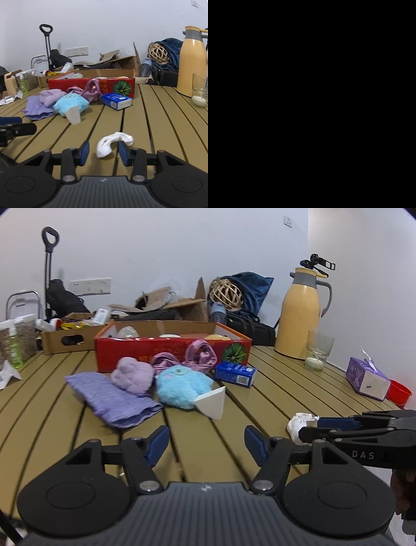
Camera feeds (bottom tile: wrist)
Looking at this photo, what's the depth of pixel (355,449)? Answer: 117 millimeters
I'd like to know which is nearer the camera: the slatted tan tabletop seen at (273,390) or the fuzzy sky-blue plush seen at (182,387). Answer: the fuzzy sky-blue plush
From the camera's point of view, how much farther is pixel (219,384) than the folded lilac ribbed cloth seen at (111,399)? Answer: 149 millimeters
What's the distance from my viewpoint to the shiny pink satin pouch seen at (192,357)? Answer: 342 millimeters
Checking: how far is the red cardboard box seen at (129,349) from my camera right now? Answer: 330 millimeters
Who's farther from the camera here, the fluffy pale purple plush seen at (133,376) or pixel (221,338)? Answer: pixel (221,338)
